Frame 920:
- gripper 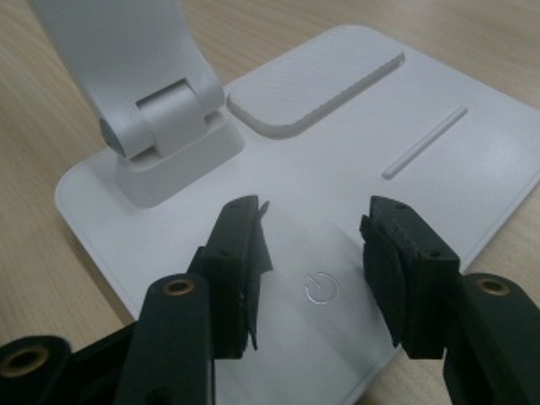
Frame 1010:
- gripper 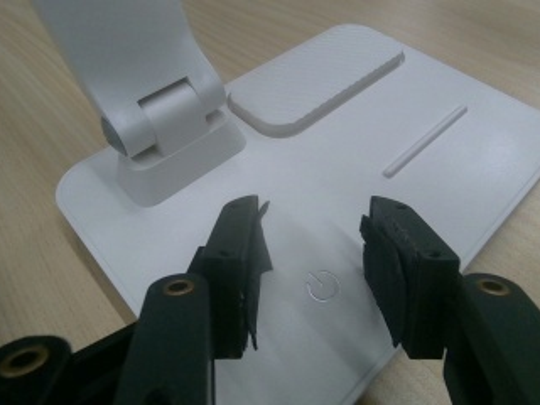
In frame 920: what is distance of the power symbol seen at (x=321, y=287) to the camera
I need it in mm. 106 mm.
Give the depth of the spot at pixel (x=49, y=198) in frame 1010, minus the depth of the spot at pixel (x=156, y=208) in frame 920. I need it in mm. 28 mm.
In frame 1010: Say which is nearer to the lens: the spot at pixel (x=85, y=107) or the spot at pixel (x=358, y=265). The spot at pixel (x=358, y=265).
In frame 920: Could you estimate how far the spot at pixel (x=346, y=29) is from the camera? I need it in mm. 185 mm.
